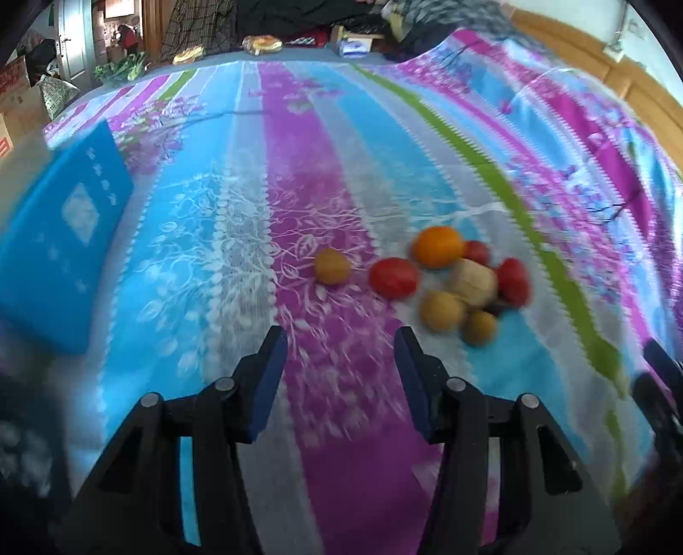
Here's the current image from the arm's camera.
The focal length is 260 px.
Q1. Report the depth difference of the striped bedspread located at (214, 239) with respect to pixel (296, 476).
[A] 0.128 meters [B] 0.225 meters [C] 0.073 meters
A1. [C]

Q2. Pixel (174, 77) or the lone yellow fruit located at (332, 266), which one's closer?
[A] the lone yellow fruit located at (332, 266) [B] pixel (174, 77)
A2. [A]

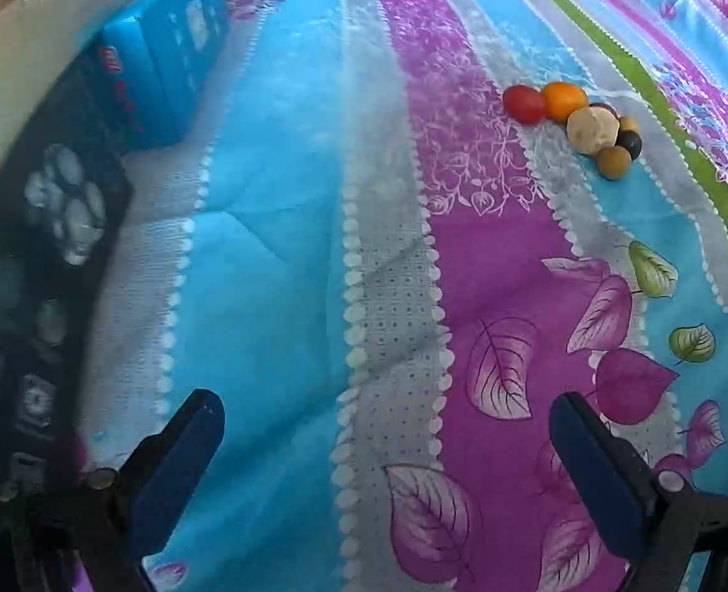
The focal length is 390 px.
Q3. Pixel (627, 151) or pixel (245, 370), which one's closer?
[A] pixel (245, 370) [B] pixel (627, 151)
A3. [A]

